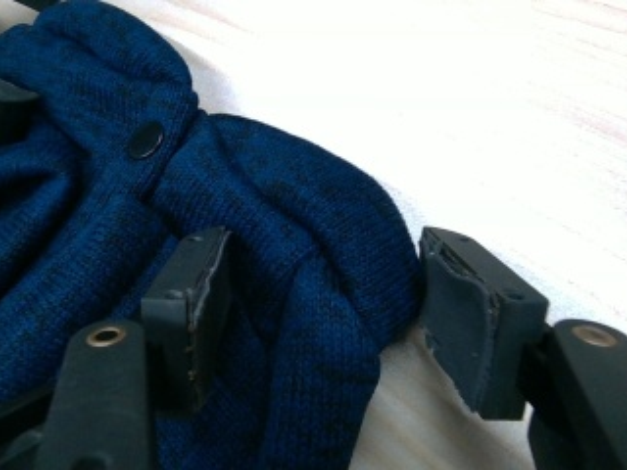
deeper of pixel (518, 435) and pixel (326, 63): Pixel (326, 63).
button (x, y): (145, 140)
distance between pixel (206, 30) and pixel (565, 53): 4.8 inches.
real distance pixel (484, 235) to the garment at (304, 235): 2.3 inches.
